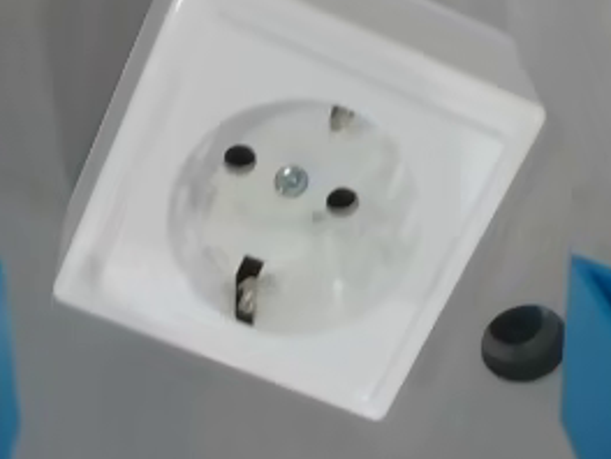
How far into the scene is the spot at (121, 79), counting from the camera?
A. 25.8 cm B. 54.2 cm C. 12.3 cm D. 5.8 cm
A.

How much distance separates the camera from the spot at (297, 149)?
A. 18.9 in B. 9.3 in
B.

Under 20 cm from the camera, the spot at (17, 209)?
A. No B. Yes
A.

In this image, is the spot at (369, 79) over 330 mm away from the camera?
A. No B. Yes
A.

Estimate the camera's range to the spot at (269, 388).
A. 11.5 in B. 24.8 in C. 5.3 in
A.

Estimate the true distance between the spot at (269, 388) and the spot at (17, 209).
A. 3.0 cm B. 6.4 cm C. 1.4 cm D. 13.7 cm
B.

